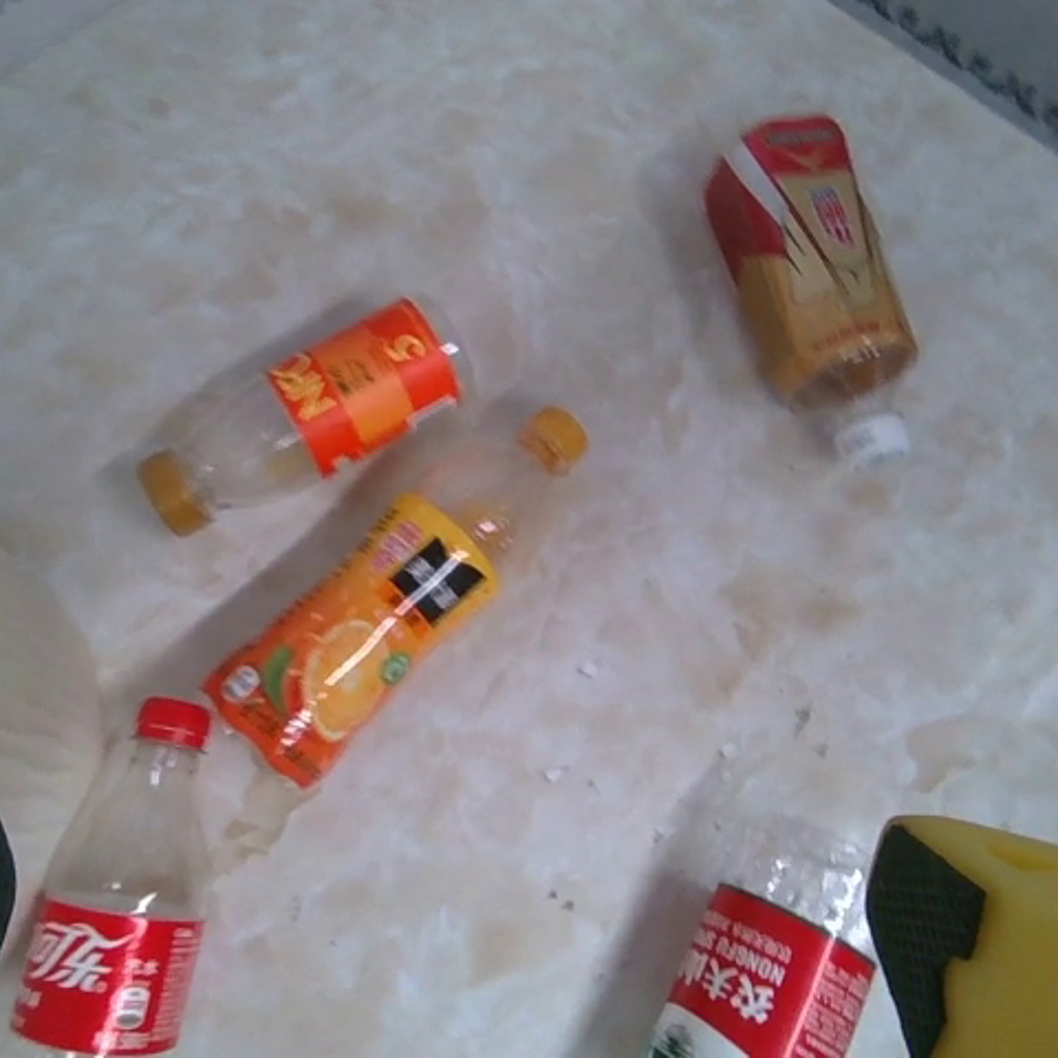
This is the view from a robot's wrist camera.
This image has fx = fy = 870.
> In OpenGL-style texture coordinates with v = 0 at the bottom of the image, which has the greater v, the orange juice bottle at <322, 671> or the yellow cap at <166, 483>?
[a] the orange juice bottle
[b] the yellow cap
b
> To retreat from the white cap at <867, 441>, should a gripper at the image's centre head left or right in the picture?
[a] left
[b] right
a
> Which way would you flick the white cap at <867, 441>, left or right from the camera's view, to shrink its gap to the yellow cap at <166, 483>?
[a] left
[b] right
a
